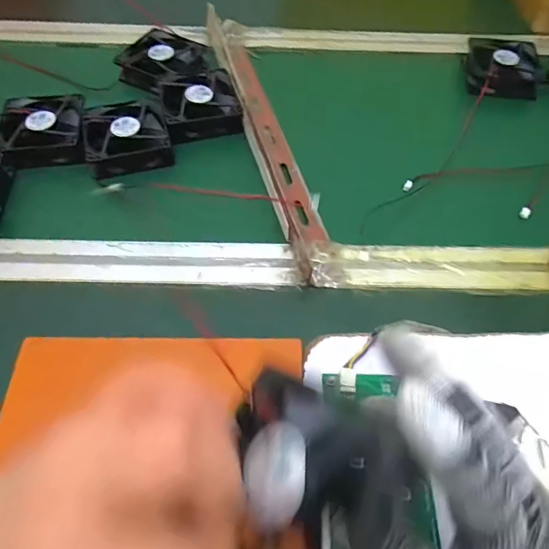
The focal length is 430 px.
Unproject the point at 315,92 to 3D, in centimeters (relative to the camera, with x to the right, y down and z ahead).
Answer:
(5.1, -22.9, 53.7)

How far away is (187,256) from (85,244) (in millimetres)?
88

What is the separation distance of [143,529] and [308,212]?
1.014 ft

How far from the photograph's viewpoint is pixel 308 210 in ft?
1.327

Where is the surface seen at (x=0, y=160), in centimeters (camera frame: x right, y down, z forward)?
(-26.1, -10.9, 40.5)

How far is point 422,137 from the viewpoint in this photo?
54.6 centimetres

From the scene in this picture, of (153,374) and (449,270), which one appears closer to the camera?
(153,374)

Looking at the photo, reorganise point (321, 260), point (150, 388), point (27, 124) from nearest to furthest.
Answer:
point (150, 388) < point (321, 260) < point (27, 124)

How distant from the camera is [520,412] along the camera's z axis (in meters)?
0.292

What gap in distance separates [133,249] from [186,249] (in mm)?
46

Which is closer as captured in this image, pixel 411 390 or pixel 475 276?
pixel 411 390

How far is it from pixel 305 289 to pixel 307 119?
0.270 m

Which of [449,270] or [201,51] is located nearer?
[449,270]

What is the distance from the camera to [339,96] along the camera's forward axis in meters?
0.543

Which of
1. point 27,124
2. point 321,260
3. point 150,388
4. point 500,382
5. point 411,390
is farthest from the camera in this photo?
point 27,124

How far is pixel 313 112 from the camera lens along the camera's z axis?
53.8 centimetres

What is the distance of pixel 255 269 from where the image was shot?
14.54 inches

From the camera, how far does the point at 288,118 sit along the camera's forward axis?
53.1 centimetres

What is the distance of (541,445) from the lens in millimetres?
278

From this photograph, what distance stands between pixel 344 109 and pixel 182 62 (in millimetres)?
206

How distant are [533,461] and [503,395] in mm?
44

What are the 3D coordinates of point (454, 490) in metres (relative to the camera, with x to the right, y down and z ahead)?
(0.058, 0.070, 0.138)

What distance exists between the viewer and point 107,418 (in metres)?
0.163
